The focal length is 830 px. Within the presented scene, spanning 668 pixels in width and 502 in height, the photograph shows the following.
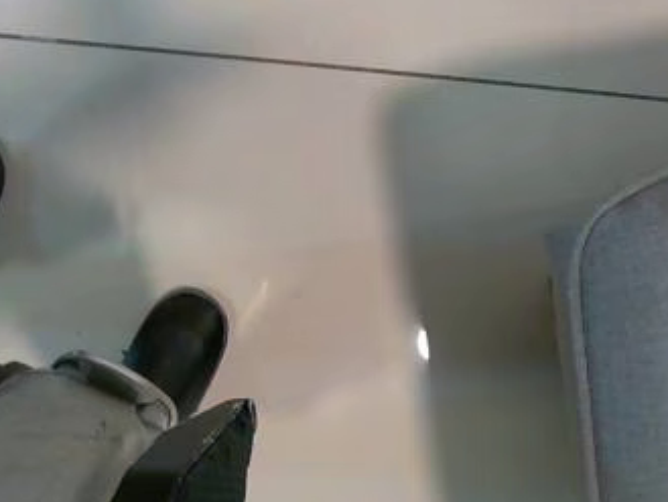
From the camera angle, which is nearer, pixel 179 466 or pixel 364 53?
pixel 179 466

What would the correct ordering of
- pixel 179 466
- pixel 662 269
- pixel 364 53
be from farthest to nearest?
pixel 364 53, pixel 662 269, pixel 179 466

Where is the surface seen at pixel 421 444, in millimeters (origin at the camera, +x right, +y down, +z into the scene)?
(73, 161, 671)

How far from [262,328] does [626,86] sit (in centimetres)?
35.0

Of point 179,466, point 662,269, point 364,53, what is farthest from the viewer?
point 364,53

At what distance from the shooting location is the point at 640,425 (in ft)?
1.11

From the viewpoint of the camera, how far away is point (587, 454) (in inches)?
13.64

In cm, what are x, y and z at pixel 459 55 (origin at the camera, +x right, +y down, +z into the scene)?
(9.8, -14.9, 63.9)

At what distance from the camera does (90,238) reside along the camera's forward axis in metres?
0.66

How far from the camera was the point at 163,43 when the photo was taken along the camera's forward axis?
25.11 inches

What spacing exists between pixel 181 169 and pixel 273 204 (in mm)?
73

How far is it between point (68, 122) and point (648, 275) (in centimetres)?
46.3

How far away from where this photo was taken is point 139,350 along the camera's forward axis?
0.62 metres

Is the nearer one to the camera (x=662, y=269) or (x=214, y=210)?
(x=662, y=269)

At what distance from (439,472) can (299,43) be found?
0.36 meters

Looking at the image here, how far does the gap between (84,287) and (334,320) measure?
0.19 metres

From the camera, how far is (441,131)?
646 millimetres

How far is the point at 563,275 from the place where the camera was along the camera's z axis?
1.164 ft

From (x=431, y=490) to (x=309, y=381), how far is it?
140 mm

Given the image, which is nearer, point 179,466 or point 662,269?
point 179,466

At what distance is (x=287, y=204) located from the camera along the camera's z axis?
25.64 inches

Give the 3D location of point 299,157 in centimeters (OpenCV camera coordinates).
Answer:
(-2.5, -7.1, 64.7)

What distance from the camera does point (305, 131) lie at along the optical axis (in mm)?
645
